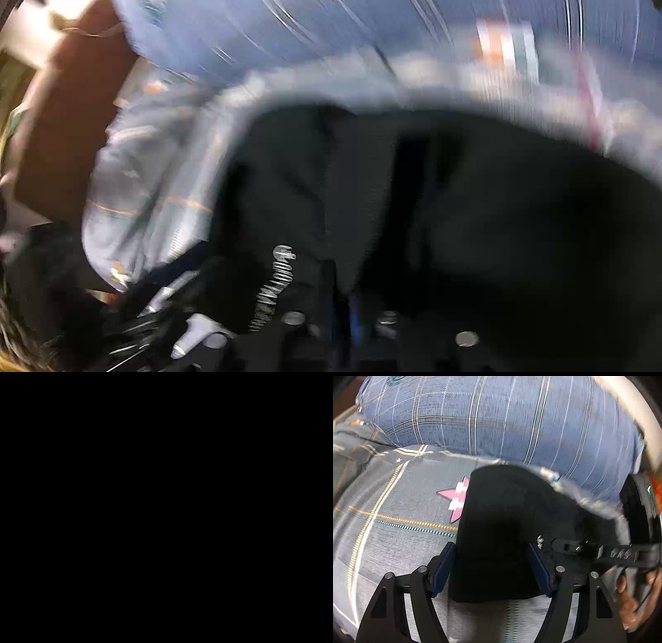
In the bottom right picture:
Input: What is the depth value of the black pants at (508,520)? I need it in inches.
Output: 5.1 inches.
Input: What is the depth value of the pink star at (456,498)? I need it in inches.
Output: 7.7 inches.
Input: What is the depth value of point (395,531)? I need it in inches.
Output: 5.6 inches.
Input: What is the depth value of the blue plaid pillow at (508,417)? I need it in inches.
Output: 9.4 inches.
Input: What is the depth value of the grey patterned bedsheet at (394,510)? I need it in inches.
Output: 6.2 inches.
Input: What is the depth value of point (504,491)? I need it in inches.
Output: 5.6 inches.
